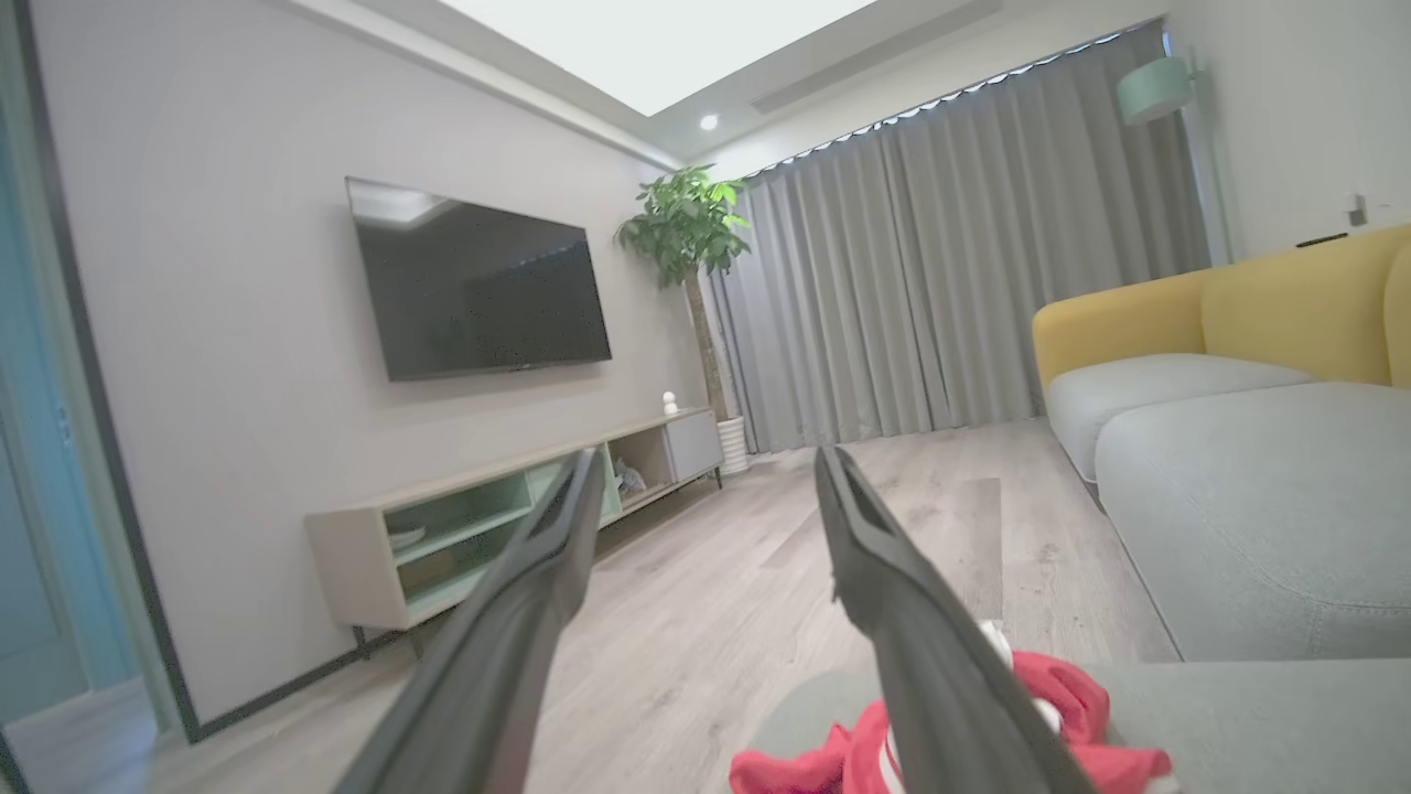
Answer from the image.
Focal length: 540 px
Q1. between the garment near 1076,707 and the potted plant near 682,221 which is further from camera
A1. potted plant

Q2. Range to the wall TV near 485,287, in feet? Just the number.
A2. 7.3

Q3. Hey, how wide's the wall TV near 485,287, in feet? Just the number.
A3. 2.4

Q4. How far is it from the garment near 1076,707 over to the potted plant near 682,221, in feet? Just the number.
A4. 10.3

